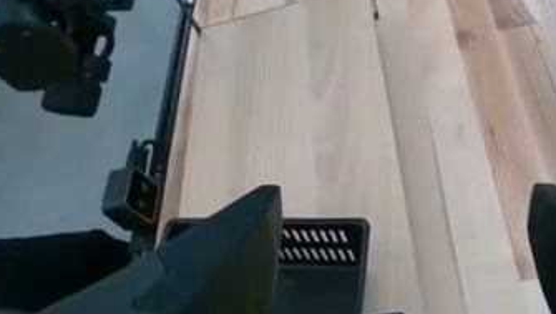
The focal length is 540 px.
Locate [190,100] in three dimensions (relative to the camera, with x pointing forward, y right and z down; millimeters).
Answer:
(596, -91, -62)

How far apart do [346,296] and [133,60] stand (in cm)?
194.5

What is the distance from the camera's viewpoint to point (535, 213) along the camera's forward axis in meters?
0.098

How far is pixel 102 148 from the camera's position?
1.952 m

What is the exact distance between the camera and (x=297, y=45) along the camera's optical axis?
1.813ft

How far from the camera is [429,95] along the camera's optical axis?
20.26 inches

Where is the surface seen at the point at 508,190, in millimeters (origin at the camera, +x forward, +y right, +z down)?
(432, 195, 29)

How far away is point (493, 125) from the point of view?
1.539 ft

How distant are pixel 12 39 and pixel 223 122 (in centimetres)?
20.2

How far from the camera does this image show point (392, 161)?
0.437 m

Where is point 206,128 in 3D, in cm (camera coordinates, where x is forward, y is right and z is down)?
(54.0, -6.7, -2.9)

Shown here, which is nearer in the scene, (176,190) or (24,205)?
(176,190)

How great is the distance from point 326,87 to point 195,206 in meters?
0.161

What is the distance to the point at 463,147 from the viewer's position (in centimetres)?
46.9

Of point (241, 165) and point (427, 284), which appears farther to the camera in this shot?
point (241, 165)

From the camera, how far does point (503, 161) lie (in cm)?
44.7

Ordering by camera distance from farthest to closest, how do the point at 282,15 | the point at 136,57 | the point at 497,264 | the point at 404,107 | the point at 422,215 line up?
the point at 136,57 → the point at 282,15 → the point at 404,107 → the point at 422,215 → the point at 497,264

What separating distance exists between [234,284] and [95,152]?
77.49 inches

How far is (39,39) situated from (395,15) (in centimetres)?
36.7

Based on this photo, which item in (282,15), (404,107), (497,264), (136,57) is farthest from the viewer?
(136,57)

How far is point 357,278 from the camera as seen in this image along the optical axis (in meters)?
0.393

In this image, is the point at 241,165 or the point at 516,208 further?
the point at 241,165

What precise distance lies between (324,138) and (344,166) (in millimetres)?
37
